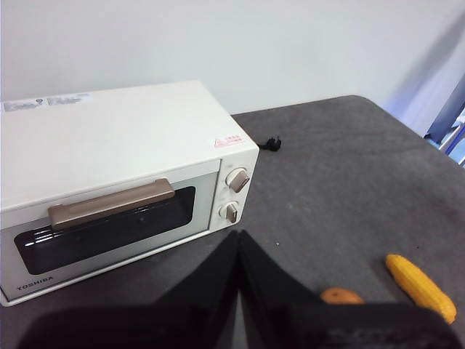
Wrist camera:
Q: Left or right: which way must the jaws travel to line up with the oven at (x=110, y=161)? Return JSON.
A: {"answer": "left"}
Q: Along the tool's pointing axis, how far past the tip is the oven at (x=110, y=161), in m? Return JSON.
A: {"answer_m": 0.281}
